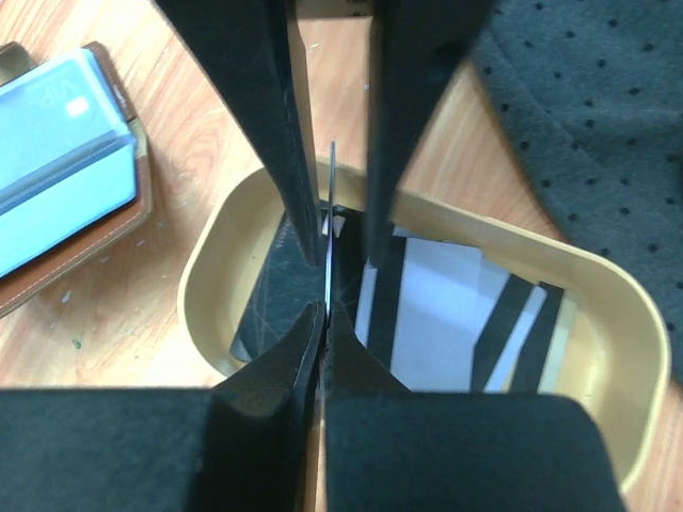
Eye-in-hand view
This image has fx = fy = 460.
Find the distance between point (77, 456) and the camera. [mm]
It's roughly 31 millimeters from the lens.
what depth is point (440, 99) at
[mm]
Roughly 100 millimeters from the viewpoint.
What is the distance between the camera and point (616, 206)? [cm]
The depth is 21.4 centimeters.
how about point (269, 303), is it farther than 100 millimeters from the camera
yep
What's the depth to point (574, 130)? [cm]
Approximately 21.7 centimeters.
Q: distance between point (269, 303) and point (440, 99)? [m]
About 0.143 meters, straight-line.
